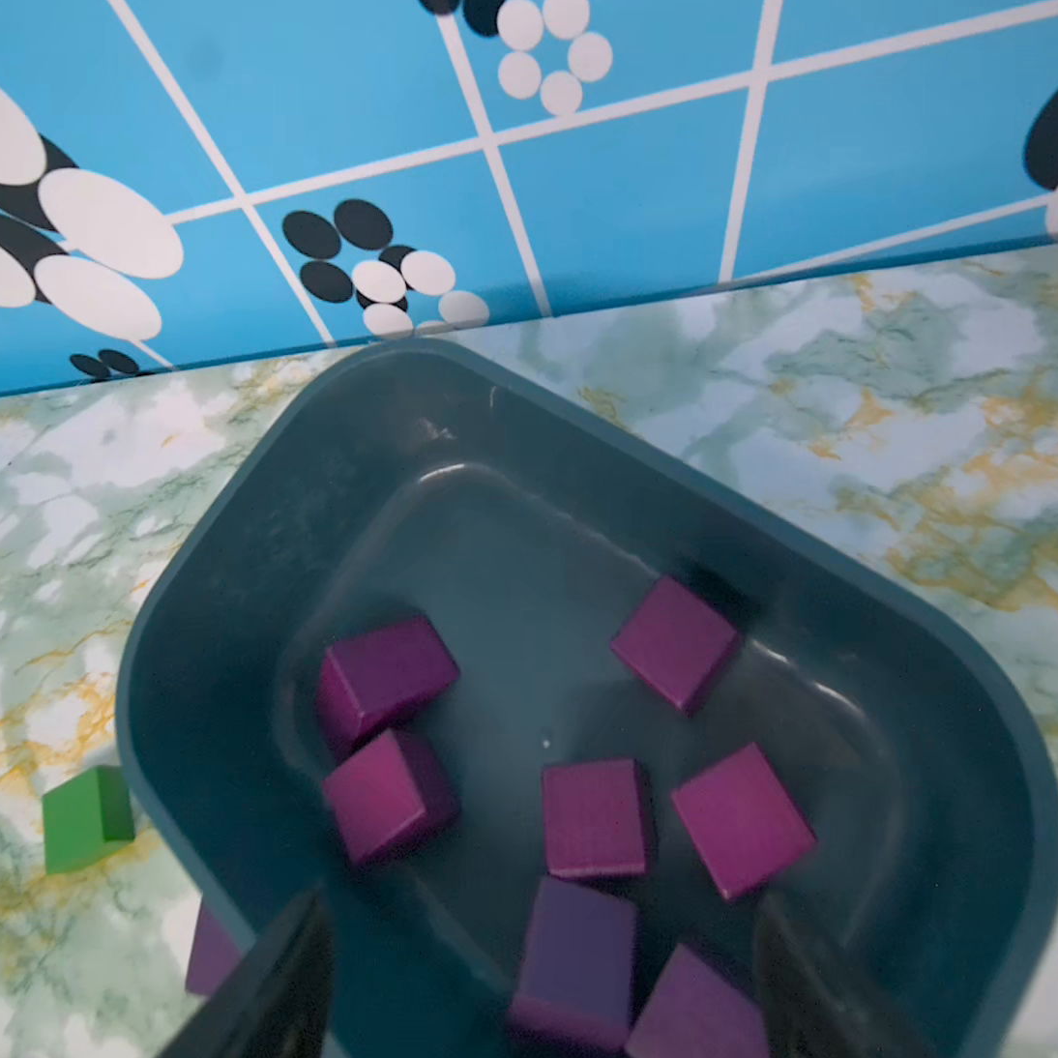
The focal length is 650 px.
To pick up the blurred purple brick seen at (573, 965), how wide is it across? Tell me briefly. 3.0 cm, roughly.
